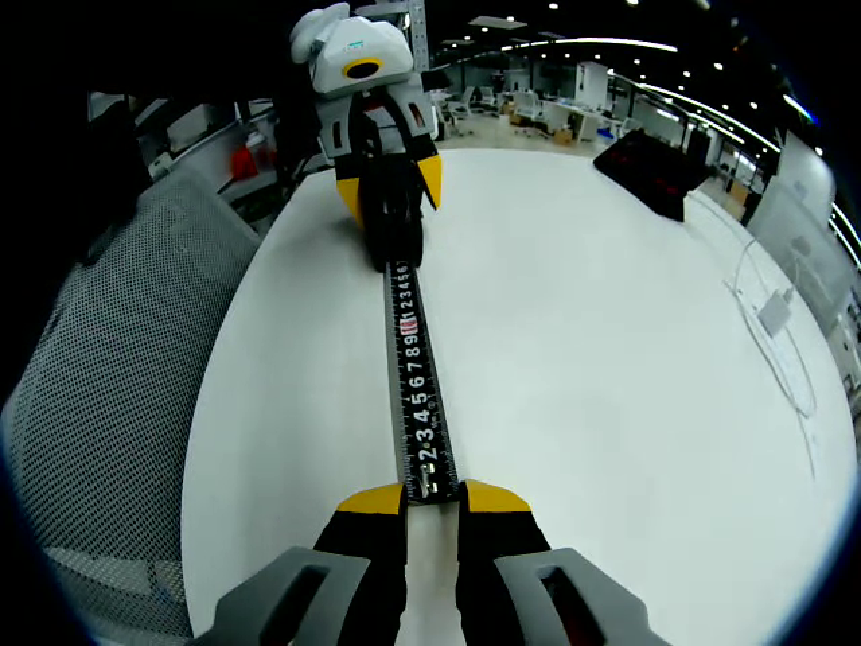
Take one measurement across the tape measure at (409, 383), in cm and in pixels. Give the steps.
Actual size ≈ 2.5 cm
Opposite edges: (391, 387), (436, 378)
Apparent size = √((436 - 391)² + (387 - 378)²) = 46 px
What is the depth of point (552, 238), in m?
0.236
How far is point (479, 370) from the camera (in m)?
0.160
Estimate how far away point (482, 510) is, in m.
0.080
